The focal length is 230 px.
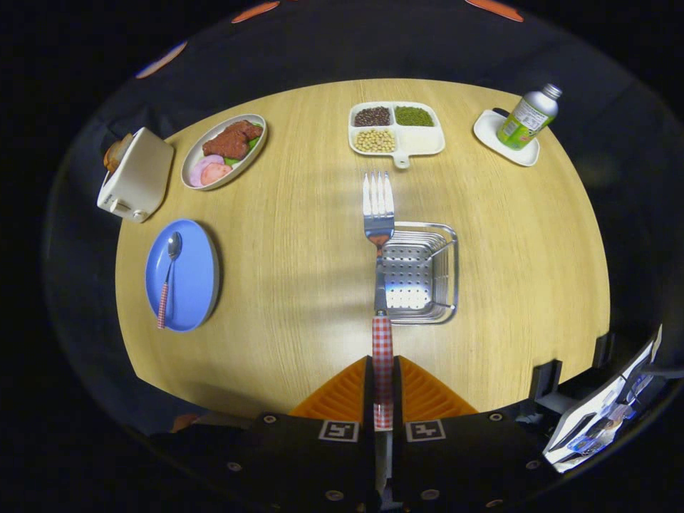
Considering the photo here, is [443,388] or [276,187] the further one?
[276,187]

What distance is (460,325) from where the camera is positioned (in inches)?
10.48

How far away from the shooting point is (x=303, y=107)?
1.303ft

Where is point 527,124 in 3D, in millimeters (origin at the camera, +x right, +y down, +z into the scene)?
(281, -257, 225)

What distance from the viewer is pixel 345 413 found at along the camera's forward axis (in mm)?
75

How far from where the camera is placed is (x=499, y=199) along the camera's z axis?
29.2cm

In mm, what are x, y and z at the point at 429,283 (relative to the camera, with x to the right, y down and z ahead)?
(110, 39, 280)

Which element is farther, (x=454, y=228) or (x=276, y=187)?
(x=276, y=187)

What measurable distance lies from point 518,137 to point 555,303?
33.5 cm

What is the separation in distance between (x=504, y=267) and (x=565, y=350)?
8.60 inches

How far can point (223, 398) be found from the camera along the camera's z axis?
0.980ft

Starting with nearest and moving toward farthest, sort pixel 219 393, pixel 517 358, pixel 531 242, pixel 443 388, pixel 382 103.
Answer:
pixel 443 388, pixel 517 358, pixel 531 242, pixel 219 393, pixel 382 103

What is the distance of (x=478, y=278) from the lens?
10.81 inches

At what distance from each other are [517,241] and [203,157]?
2.035 feet

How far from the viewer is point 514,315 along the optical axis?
0.834ft

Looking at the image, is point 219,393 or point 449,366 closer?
point 449,366

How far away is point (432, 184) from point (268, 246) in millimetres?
262

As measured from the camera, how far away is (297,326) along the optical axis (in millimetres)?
303

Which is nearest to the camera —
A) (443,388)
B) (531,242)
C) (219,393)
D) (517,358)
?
(443,388)

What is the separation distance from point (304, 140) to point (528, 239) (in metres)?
0.419

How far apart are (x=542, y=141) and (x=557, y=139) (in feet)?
0.254

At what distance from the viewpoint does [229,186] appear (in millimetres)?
375

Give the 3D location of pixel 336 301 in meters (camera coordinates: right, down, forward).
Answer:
(-0.008, 0.067, 0.300)
